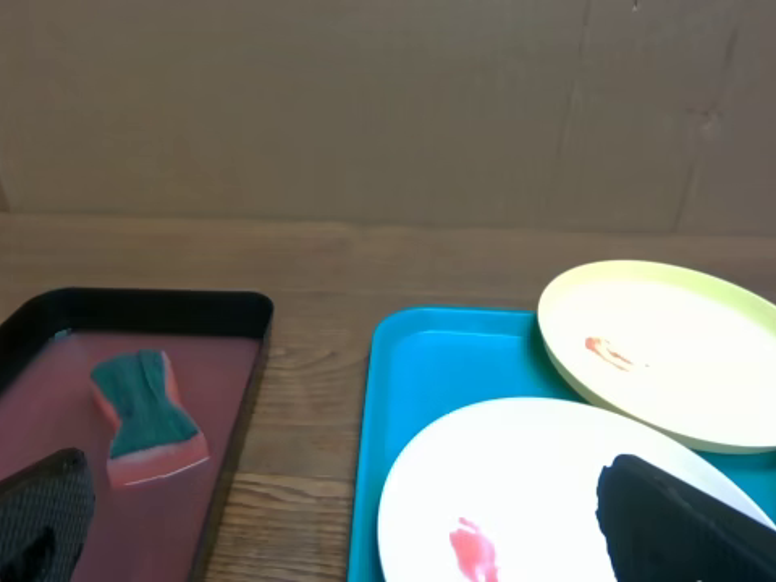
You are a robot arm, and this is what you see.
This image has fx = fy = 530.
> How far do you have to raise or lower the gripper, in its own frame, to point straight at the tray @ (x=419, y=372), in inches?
5.7 in down
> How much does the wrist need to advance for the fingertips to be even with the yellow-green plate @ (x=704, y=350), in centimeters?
25.1 cm
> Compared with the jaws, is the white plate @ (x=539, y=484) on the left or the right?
right
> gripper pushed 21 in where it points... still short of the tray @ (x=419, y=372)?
no
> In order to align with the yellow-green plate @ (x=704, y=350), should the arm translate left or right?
right
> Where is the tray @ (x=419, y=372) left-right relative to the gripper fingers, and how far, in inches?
2.0 in to the right
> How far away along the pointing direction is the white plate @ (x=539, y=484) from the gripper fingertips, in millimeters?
142 mm
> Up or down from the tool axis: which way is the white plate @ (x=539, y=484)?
down
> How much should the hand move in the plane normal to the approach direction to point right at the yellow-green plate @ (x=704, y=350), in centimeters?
25.9 cm to the right; 13.2 cm down
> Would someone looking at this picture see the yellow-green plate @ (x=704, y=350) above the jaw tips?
yes
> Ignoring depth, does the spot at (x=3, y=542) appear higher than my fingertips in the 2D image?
no
